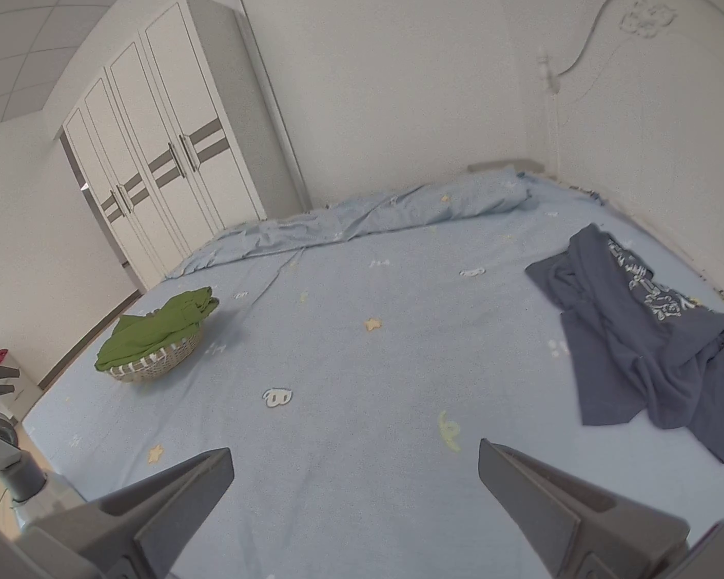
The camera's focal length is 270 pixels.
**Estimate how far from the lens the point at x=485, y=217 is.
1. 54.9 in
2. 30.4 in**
2. 30.4 in

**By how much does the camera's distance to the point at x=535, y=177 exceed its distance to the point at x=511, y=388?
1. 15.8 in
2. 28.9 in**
2. 28.9 in

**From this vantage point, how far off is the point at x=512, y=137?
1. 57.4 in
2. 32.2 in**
1. 57.4 in

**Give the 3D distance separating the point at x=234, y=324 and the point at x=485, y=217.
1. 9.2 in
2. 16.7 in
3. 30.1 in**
3. 30.1 in

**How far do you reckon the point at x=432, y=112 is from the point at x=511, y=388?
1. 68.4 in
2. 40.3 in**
1. 68.4 in

